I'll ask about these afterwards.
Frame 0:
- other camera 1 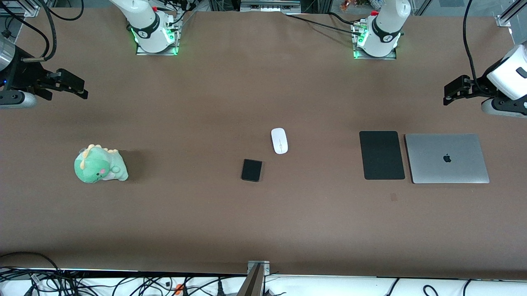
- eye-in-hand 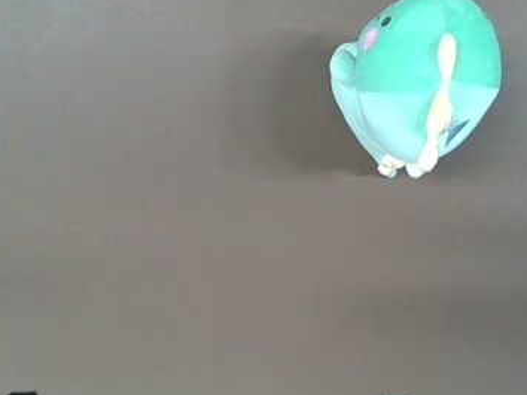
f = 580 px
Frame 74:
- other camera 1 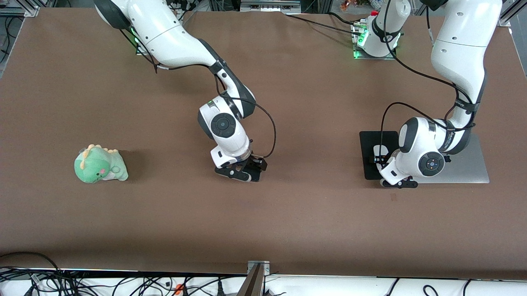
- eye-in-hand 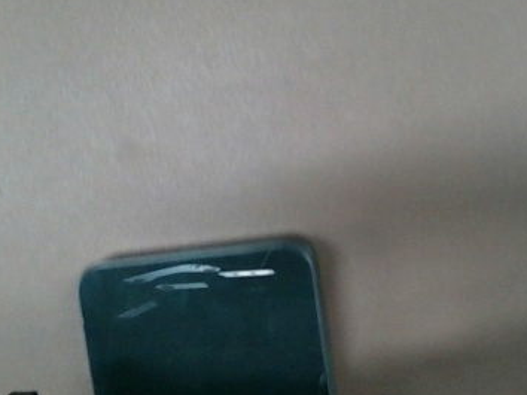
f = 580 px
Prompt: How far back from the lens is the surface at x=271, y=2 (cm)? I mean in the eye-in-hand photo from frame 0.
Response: It's about 55.9 centimeters away.

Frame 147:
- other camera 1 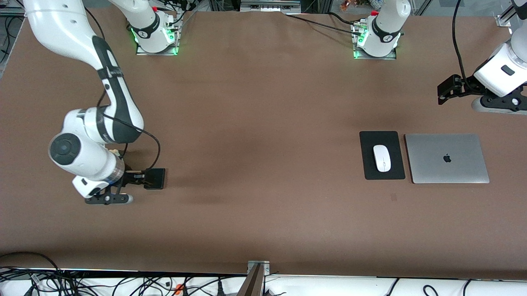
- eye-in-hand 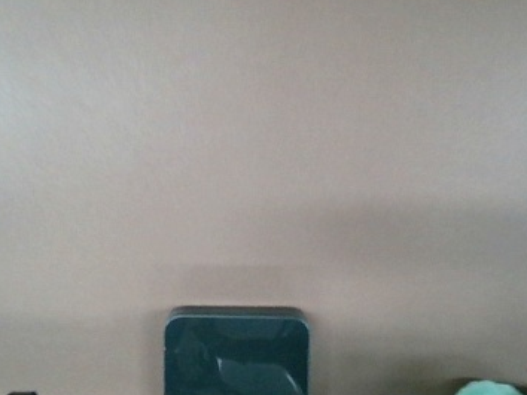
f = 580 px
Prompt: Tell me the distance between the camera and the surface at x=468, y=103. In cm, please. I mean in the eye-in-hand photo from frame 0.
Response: Roughly 39.5 centimeters from the viewpoint.

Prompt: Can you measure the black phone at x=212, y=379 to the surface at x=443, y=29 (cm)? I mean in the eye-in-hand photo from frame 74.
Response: Somewhere around 12.3 centimeters.

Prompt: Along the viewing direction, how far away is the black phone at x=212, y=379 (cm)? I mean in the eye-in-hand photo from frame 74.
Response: Looks like 17.1 centimeters.

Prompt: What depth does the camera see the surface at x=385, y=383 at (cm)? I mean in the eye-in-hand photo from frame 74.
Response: I'd estimate 17.9 centimeters.

